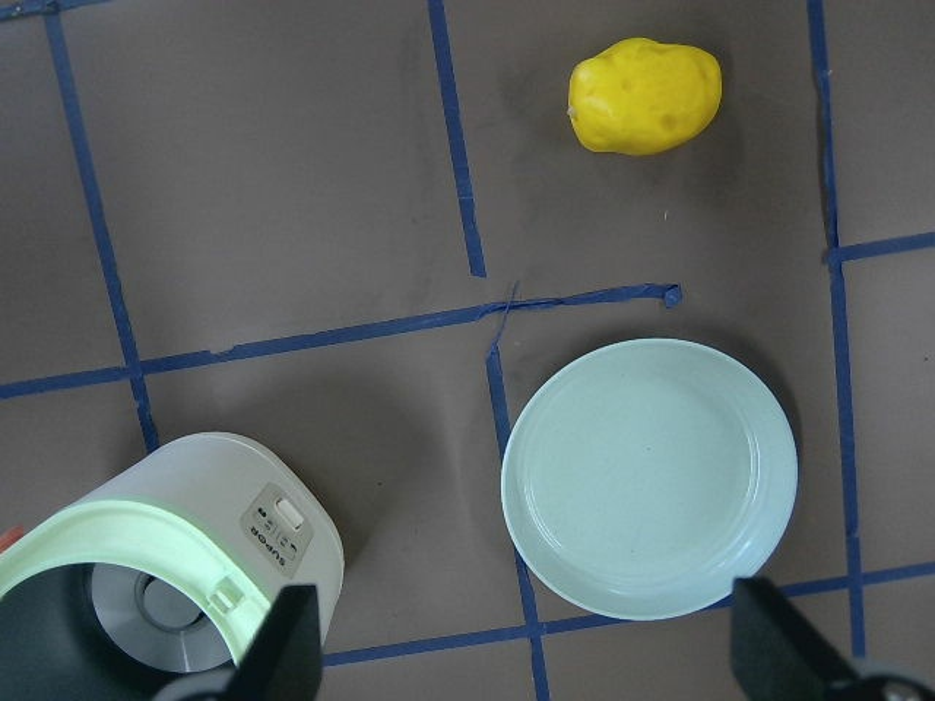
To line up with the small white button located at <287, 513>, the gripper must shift left.
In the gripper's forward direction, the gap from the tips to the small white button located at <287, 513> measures 9.3 in.
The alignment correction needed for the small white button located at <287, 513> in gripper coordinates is 4.8 in left and 2.4 in down.
